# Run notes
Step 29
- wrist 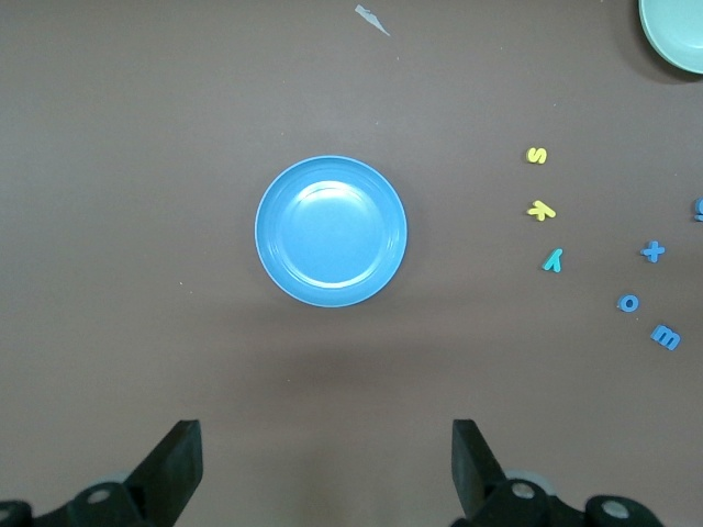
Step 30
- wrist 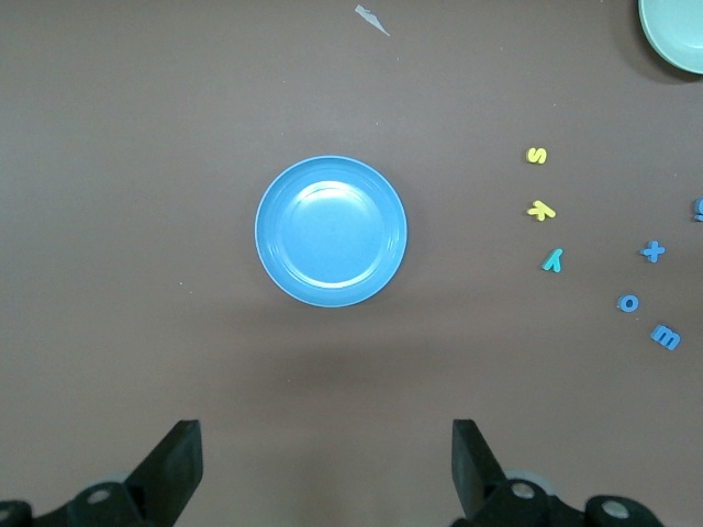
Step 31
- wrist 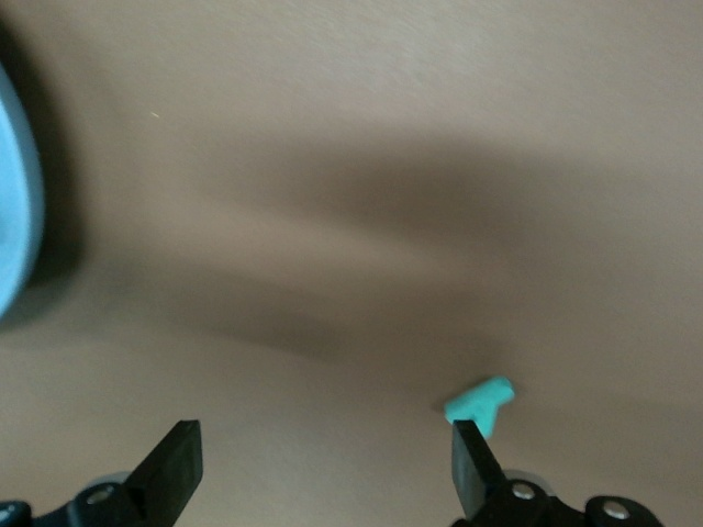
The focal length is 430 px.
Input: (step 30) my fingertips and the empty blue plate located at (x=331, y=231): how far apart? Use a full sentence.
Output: Measured at the fingertips, my distance to the empty blue plate located at (x=331, y=231) is 423 mm.
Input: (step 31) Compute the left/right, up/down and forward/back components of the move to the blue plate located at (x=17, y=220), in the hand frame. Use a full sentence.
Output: The fingertips will meet the blue plate located at (x=17, y=220) after a gripper-frame move of 141 mm to the left, 81 mm up and 31 mm forward.
